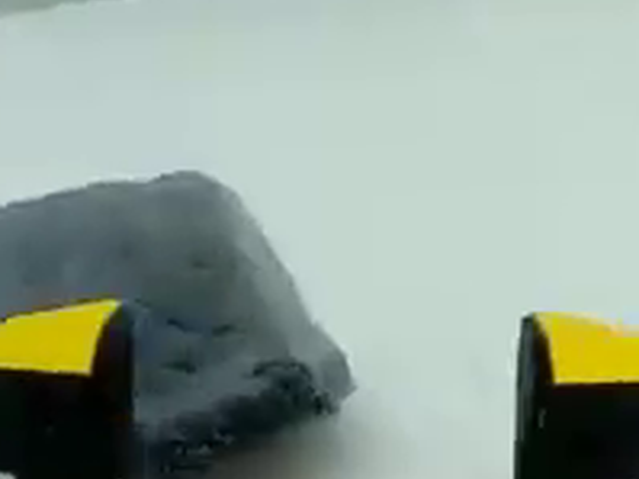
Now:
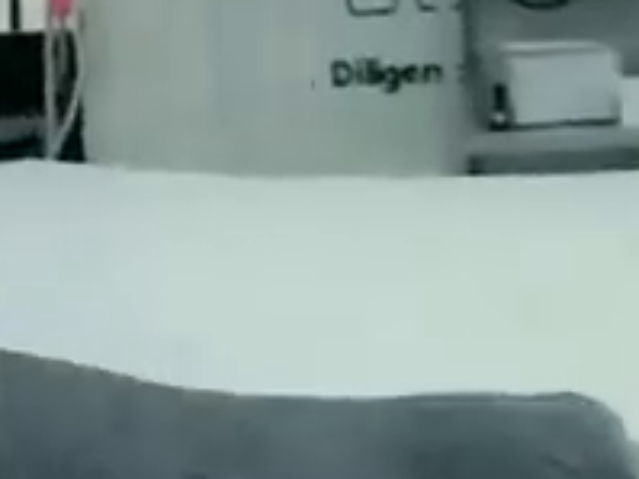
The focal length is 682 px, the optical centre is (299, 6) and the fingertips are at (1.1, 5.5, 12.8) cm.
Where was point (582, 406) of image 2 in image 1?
[194, 184]
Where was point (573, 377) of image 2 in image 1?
[201, 159]
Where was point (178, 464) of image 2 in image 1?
out of view
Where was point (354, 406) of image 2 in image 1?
out of view
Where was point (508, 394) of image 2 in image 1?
[125, 182]
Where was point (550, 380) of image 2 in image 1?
[179, 164]
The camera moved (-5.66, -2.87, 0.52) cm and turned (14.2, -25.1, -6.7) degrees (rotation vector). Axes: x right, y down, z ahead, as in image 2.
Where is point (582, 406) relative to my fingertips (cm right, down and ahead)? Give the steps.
In image 1: (194, 184)
Lens distortion: too large to triangulate
Estimated depth ≈ 22.2 cm
Right of the camera ≈ 11.4 cm
Down from the camera ≈ 16.0 cm
From the fingertips = (right, down, depth) − fingertips = (11.4, 16.0, 22.2) − (1.1, 5.5, 12.8) = (10.3, 10.5, 9.4) cm
Between the fingers? no
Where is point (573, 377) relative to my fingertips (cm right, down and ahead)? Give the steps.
In image 1: (201, 159)
Lens distortion: too large to triangulate
Estimated depth ≈ 27.8 cm
Right of the camera ≈ 13.4 cm
Down from the camera ≈ 18.1 cm
From the fingertips = (right, down, depth) − fingertips = (13.4, 18.1, 27.8) − (1.1, 5.5, 12.8) = (12.3, 12.6, 15.0) cm
Between the fingers? no
